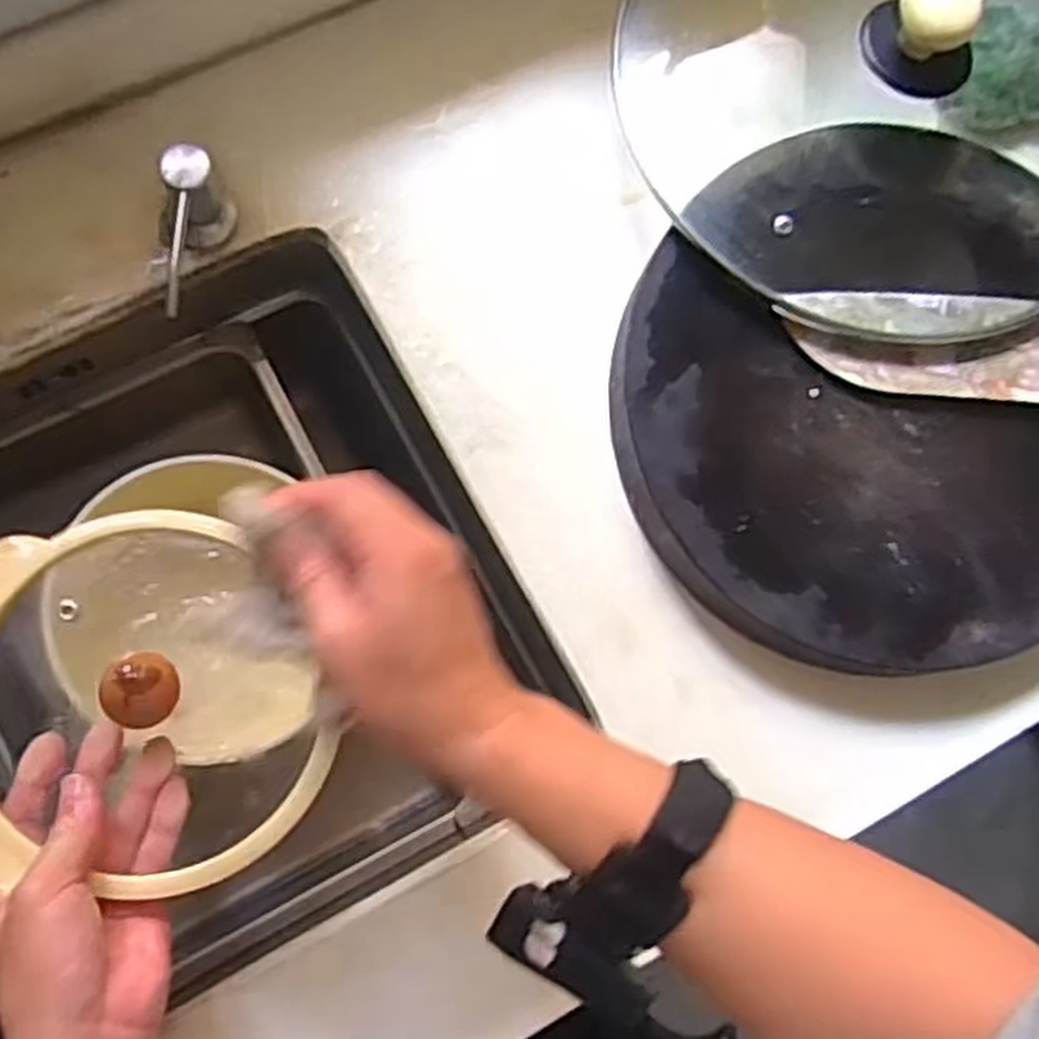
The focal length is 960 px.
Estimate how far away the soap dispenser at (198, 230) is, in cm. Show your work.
Edge pixels: (169, 147), (174, 318)
Real span ≈ 9.6 cm
Apparent span = sqrt((174 - 169)^2 + (318 - 147)^2) = 171 px
Depth = focal length * real span / apparent span = 960 * 9.6 / 171 = 53.9 cm
